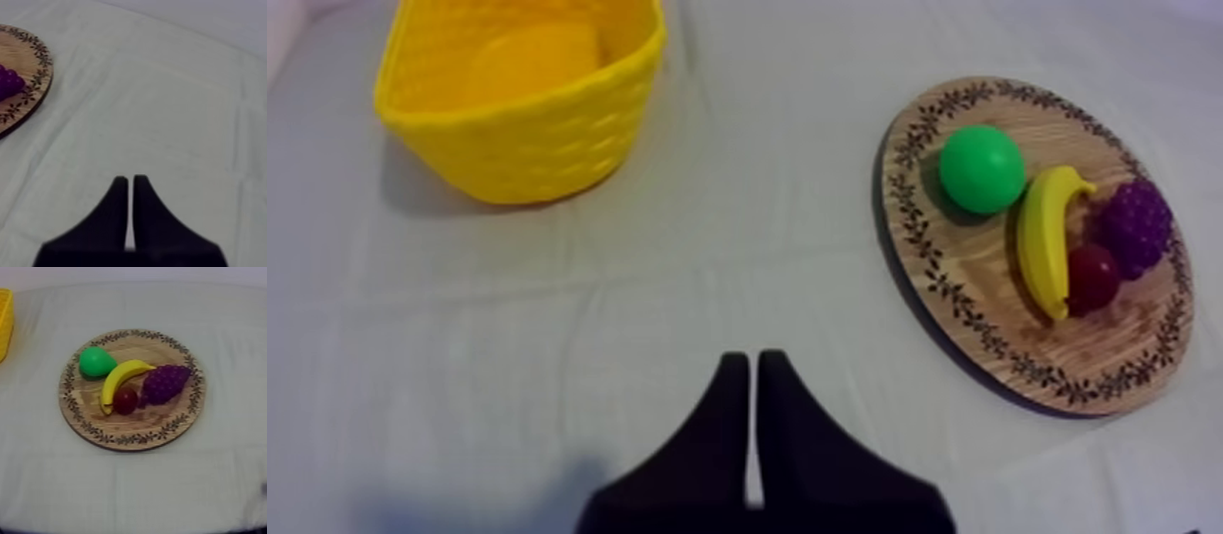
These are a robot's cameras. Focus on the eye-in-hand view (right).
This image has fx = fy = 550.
Prompt: Estimate how far from the lens the grapes @ x=1134, y=227 is. In millimetres, please.
Response: 362 mm

Prompt: Give me the direct distance from the yellow basket @ x=523, y=105 to the small red fruit @ x=1092, y=278. In millimetres, please.
Response: 394 mm

Prompt: Tell me the distance from the viewpoint to the yellow basket @ x=523, y=105. In millimetres, please.
Response: 272 mm

Prompt: How far is the banana @ x=1047, y=234 from me, looking through this camera (millimetres)?
Response: 361 mm

Prompt: Find the depth of the round wooden board @ x=975, y=292. In millimetres, please.
Response: 371 mm

